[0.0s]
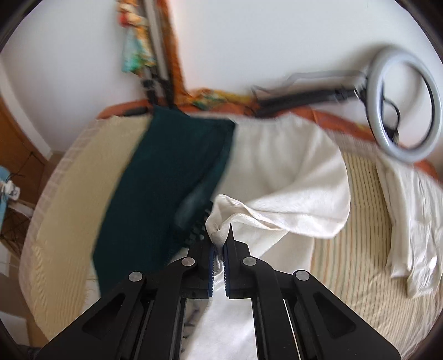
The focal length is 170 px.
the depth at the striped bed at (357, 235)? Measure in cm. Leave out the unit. 15.0
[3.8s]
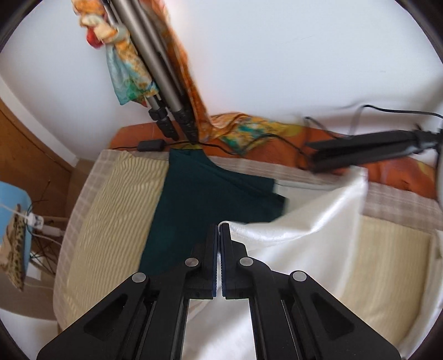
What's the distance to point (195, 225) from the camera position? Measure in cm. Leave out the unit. 19.8
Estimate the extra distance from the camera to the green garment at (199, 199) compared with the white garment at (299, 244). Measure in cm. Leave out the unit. 5.9
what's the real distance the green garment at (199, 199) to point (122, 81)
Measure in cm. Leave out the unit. 18.9
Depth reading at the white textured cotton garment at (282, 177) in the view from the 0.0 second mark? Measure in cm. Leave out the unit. 20.5
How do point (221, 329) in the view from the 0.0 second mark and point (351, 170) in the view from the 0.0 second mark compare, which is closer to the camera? point (221, 329) in the view from the 0.0 second mark
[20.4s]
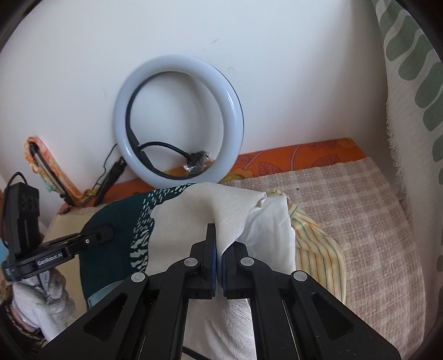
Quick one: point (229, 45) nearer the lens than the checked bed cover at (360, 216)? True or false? False
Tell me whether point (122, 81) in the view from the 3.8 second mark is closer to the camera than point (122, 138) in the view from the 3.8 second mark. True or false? True
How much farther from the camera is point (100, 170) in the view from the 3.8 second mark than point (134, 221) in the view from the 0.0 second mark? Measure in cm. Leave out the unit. 15.3
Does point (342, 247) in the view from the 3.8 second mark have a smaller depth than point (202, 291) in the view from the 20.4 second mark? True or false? False
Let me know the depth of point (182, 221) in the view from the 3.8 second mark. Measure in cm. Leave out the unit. 20.4
